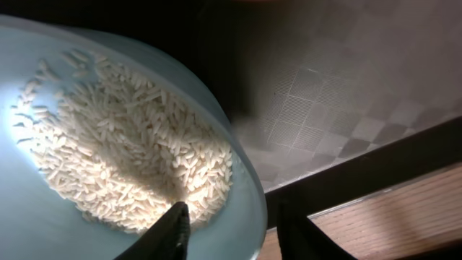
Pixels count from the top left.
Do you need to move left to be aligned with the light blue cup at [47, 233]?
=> Yes
